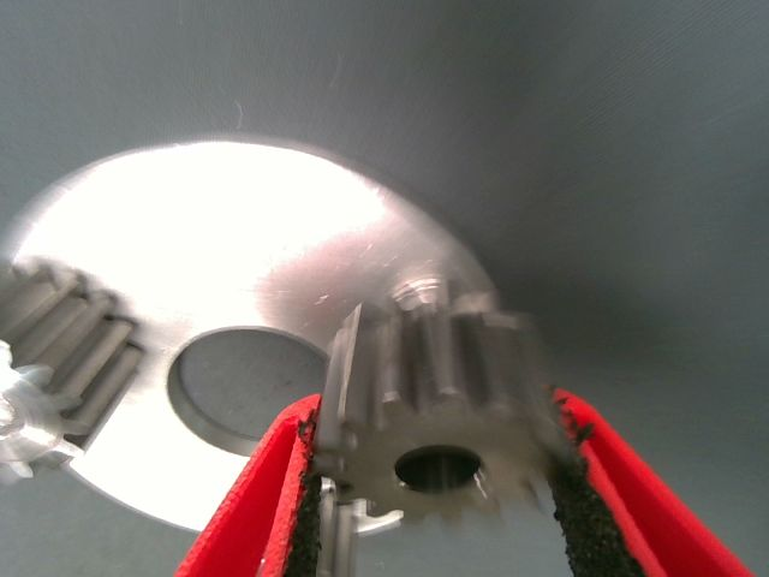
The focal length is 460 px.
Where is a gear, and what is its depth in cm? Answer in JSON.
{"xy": [439, 421], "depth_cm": 7.1}
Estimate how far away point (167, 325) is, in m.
0.114
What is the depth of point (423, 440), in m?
0.073
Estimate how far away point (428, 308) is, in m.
0.094
